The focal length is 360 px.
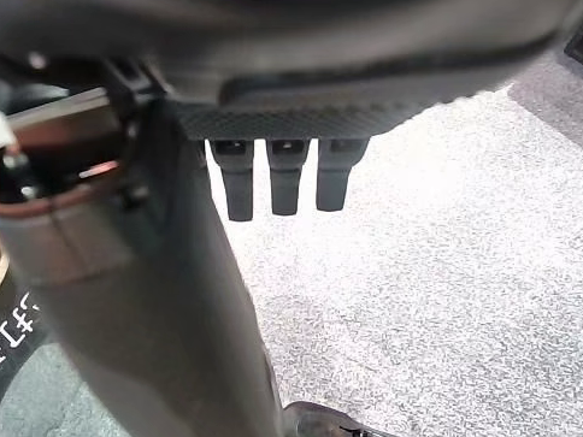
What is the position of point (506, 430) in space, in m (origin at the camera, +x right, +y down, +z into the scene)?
(0.297, 0.296, 0.530)

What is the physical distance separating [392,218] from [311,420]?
1.183 ft

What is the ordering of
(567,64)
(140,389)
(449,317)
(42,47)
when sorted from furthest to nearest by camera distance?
(567,64) → (449,317) → (140,389) → (42,47)

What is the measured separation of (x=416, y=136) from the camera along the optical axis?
742mm

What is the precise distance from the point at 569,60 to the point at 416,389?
0.696 m

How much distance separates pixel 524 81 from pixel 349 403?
0.687 m

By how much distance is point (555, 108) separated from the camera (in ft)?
2.447

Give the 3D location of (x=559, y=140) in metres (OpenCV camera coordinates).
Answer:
(0.473, -0.138, 0.718)

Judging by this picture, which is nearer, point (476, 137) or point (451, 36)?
point (451, 36)

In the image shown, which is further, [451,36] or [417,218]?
[417,218]

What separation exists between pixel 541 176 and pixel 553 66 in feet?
0.823

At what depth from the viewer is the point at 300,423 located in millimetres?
533

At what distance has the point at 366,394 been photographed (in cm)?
56.1

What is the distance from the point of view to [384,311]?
0.606m

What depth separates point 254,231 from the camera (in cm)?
68.5

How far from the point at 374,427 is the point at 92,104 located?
0.608m

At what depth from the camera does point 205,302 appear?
0.072 meters

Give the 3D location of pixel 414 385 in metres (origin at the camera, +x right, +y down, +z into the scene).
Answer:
(0.183, 0.251, 0.560)

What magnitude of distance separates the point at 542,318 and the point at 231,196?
2.018 feet

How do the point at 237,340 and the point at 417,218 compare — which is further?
the point at 417,218

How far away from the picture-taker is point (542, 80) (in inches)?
30.42

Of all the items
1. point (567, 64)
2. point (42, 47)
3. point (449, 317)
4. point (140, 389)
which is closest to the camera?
point (42, 47)

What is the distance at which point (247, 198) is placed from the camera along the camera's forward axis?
0.457 feet
